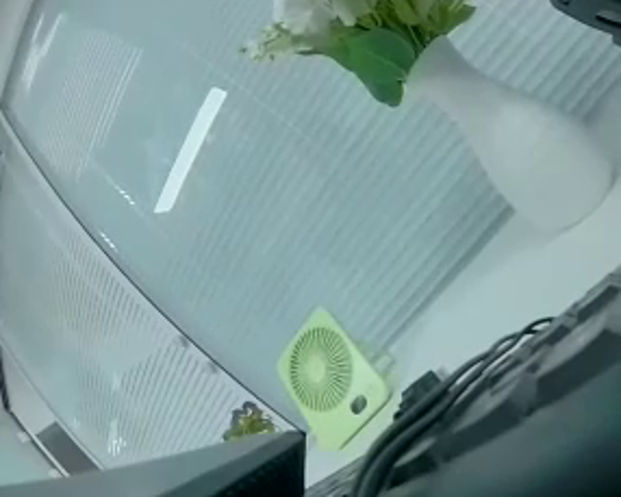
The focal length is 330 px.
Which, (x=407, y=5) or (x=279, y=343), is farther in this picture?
(x=279, y=343)

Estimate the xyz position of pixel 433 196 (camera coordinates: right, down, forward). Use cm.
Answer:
(19.7, -8.9, 50.9)

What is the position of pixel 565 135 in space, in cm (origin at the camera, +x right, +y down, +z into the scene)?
(18.9, -9.3, 19.6)

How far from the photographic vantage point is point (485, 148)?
24.7cm

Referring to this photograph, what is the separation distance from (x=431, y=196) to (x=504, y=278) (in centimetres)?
25.1

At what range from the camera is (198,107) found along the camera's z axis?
659 millimetres

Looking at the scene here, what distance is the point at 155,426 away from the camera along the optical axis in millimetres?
944

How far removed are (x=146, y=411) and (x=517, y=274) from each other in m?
1.091

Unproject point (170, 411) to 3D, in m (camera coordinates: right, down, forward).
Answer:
(-0.421, 0.451, 0.888)

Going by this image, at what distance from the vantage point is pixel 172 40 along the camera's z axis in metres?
0.661

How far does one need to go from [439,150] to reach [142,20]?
73.8 cm

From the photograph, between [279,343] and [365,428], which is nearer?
[365,428]

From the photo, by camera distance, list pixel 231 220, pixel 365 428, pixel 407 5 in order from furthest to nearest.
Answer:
pixel 231 220 > pixel 365 428 > pixel 407 5

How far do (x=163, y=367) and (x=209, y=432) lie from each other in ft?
0.698

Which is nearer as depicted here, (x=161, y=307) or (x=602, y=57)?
(x=602, y=57)

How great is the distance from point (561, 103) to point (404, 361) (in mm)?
467

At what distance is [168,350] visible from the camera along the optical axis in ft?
2.711

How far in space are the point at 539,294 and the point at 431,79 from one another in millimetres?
200

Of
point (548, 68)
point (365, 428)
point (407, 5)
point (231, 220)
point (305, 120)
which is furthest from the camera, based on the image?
point (231, 220)

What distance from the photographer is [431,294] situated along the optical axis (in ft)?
1.757

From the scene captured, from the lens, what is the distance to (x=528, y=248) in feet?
0.934

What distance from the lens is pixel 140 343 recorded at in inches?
34.42

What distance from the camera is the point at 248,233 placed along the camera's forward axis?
66.5 cm
